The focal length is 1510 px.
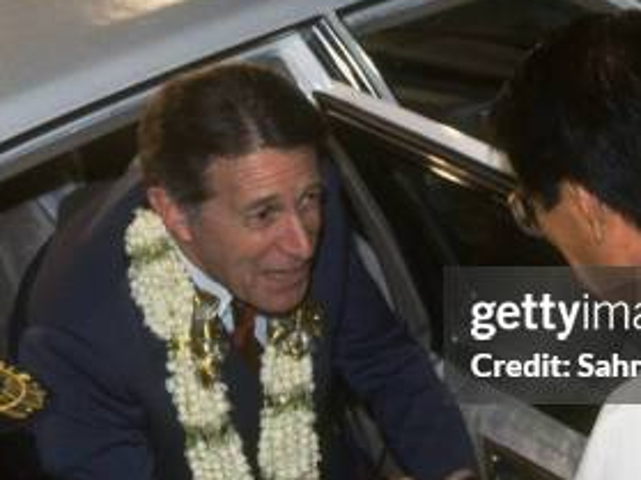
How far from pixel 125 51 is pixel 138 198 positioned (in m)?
0.34

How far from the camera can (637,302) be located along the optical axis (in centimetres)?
239

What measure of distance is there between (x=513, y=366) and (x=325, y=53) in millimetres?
740

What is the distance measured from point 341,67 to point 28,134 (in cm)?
71

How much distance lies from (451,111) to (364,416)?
0.83 meters

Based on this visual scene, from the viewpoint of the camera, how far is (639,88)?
2.00m

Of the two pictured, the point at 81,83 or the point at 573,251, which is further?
the point at 81,83

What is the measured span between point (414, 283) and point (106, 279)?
73 cm

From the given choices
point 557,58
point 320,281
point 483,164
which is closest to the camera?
point 557,58

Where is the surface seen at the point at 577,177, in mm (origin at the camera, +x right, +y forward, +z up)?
(345, 2028, 83)

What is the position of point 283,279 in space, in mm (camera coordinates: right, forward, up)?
(-71, 2913, -75)

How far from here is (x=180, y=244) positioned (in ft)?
9.86

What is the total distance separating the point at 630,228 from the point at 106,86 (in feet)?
3.80

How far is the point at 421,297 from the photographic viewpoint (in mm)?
3348

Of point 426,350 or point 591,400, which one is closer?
point 591,400

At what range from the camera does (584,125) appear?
2.01 meters

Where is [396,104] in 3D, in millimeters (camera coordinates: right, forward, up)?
(146, 2912, 262)

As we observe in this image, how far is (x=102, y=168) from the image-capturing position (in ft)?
12.9

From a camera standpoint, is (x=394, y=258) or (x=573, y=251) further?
(x=394, y=258)

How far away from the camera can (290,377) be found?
309 centimetres

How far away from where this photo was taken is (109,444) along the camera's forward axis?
2861 mm

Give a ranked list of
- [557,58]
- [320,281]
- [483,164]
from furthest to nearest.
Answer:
1. [320,281]
2. [483,164]
3. [557,58]

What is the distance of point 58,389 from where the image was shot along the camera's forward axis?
2.85 metres
